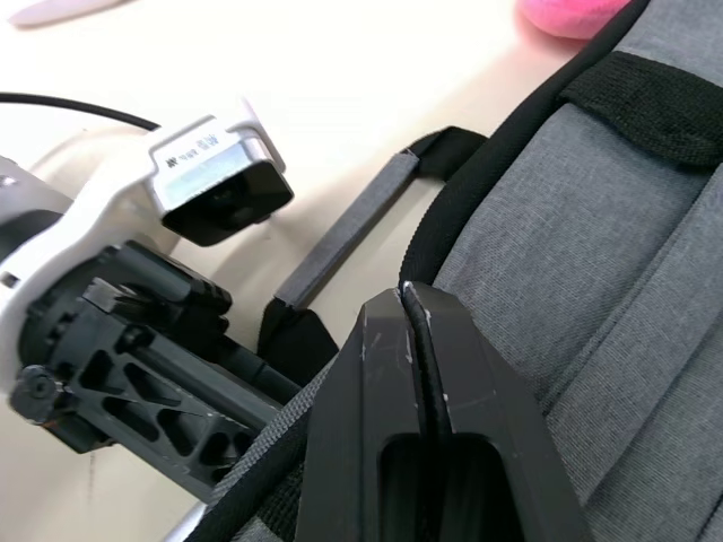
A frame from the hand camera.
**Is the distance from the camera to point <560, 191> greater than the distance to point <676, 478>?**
Yes.

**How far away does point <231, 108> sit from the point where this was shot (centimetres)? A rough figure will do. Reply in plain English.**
About 13 centimetres from the camera.

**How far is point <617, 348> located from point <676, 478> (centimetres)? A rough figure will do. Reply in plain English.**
It comes to 3 centimetres.

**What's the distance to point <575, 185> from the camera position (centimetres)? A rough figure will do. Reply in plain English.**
I'd say 12 centimetres.

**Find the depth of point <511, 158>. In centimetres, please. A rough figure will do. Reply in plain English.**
The depth is 13 centimetres.

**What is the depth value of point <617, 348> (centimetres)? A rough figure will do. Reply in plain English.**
Its depth is about 10 centimetres.

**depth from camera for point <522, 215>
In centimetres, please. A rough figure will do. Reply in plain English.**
12 centimetres from the camera.

